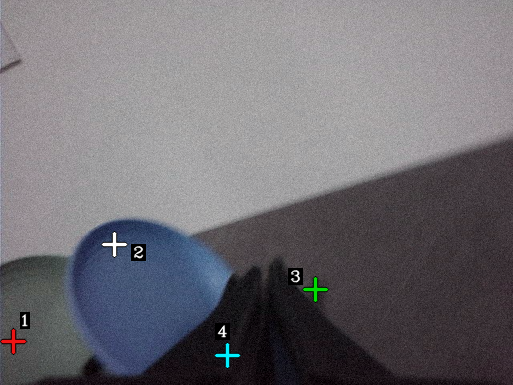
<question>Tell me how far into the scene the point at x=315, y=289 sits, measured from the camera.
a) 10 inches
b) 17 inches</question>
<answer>b</answer>
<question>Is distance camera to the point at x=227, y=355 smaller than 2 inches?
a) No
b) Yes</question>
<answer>a</answer>
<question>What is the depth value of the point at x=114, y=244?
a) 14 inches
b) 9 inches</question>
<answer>a</answer>
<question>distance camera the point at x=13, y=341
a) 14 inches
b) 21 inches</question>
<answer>a</answer>
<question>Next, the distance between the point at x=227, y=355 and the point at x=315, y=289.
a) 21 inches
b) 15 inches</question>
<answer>b</answer>
